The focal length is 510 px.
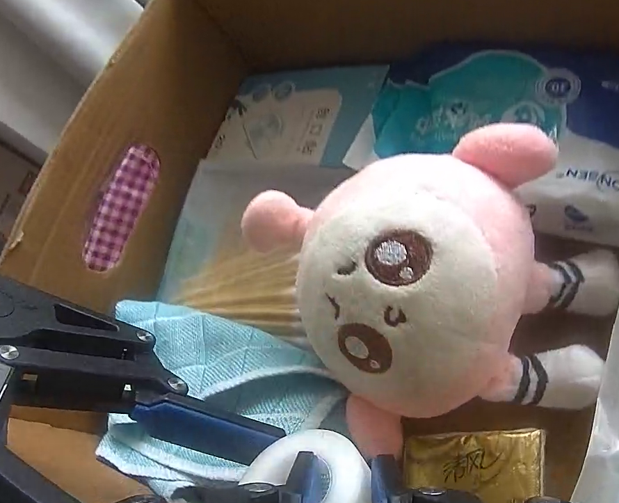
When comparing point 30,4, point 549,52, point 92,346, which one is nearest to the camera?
point 92,346

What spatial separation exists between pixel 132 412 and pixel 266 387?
6.5cm

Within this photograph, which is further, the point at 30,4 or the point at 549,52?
the point at 30,4

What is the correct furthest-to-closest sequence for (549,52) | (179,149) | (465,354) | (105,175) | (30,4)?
(30,4)
(179,149)
(105,175)
(549,52)
(465,354)

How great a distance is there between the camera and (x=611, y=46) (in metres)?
0.186

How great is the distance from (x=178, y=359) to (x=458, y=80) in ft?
0.622

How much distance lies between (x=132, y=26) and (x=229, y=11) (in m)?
0.058

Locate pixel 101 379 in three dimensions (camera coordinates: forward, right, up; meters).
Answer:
(0.163, -0.071, -0.041)

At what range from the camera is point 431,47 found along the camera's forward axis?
24.5cm

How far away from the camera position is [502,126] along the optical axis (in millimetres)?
163

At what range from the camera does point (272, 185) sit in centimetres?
27.4

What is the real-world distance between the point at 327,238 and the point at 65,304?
4.18 inches

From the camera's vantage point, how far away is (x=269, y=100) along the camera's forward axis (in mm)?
304

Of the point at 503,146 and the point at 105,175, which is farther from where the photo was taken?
the point at 105,175

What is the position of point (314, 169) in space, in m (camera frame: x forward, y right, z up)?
(0.264, 0.002, 0.042)

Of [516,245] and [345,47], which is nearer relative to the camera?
[516,245]

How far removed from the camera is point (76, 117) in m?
0.246

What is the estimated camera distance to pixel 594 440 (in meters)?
0.148

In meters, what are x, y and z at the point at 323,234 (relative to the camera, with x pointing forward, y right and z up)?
(0.174, 0.004, 0.006)

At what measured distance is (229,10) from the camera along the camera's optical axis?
28.2cm

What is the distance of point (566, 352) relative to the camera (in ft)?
0.556

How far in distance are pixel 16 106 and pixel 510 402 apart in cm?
116.9

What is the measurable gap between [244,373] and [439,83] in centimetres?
16.0
